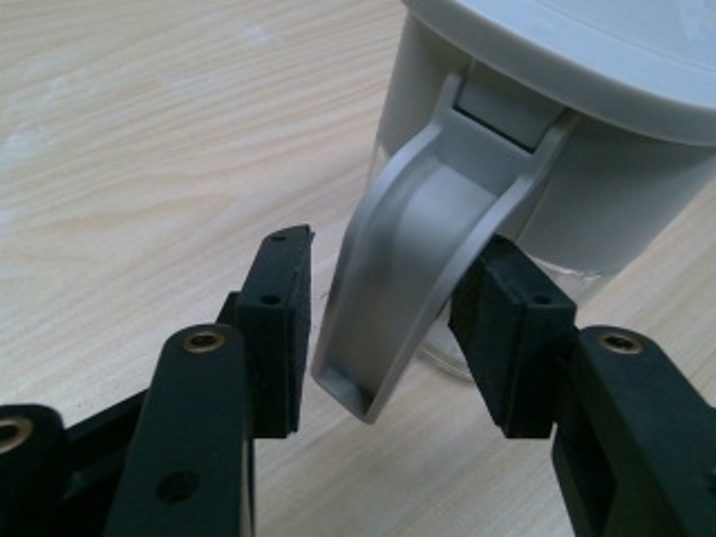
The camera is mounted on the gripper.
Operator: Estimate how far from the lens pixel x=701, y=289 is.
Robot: 20 cm
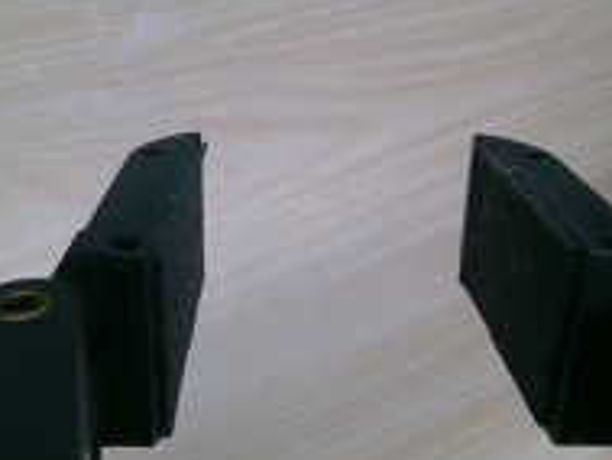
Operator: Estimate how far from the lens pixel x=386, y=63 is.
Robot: 28 cm
